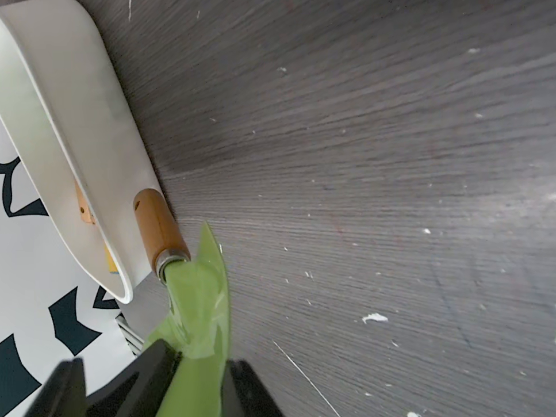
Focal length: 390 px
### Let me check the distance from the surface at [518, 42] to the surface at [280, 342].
24.3 centimeters

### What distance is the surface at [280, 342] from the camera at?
31.7 centimeters

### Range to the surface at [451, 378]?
22.0 centimeters

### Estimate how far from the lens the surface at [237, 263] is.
29.6 centimeters

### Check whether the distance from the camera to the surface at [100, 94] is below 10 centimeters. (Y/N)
N

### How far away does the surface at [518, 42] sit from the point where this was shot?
12.7 centimeters

